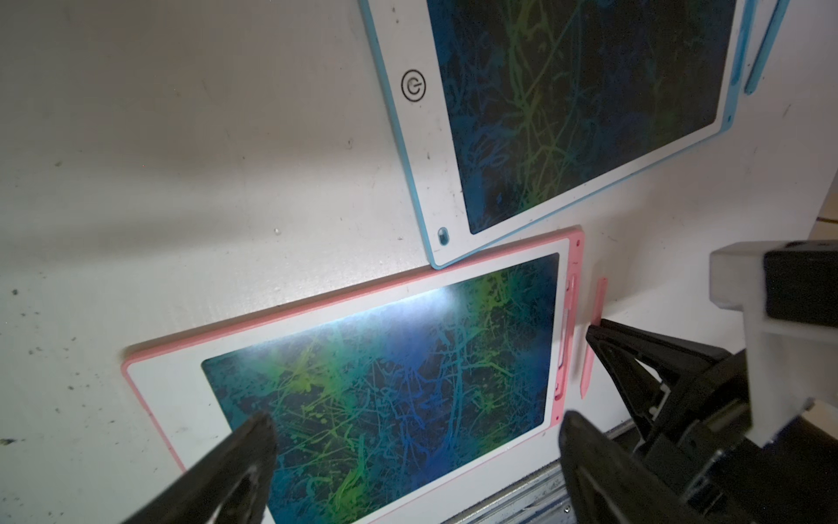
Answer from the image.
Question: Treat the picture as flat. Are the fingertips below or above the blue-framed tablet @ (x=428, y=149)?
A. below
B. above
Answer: A

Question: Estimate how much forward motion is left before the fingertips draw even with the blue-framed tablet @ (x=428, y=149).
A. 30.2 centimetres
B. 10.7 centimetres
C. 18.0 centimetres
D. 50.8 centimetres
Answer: B

